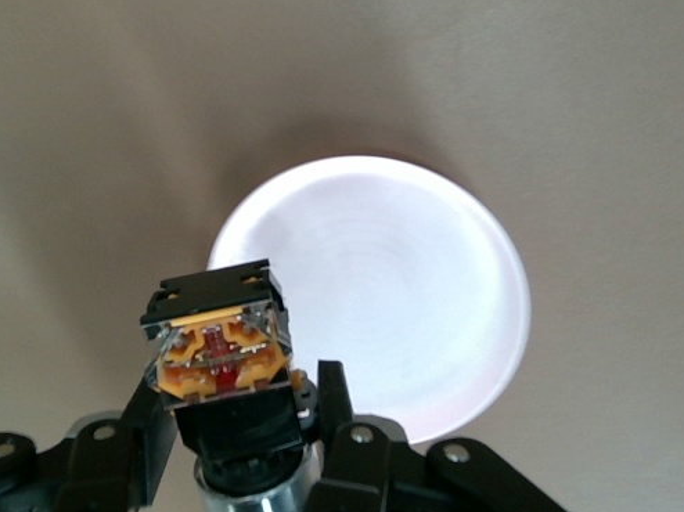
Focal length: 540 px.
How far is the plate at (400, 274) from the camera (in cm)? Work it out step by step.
True span ≈ 18.0 cm
Opposite edges: (277, 174), (498, 395)
Span in the image = √((498 - 277)² + (395 - 174)²) = 313 px
Distance = focal length · true span / span in the image = 540 · 18.0 / 313 = 31.1 cm
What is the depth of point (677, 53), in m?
0.26
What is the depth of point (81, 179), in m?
0.35
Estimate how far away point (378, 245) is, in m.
0.32
